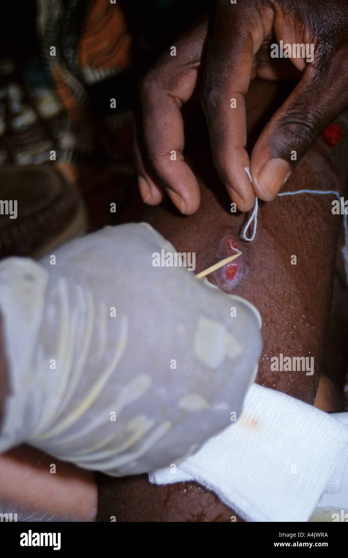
Operator: Range to the thin wooden stick?
Robot: about 23.3 centimeters
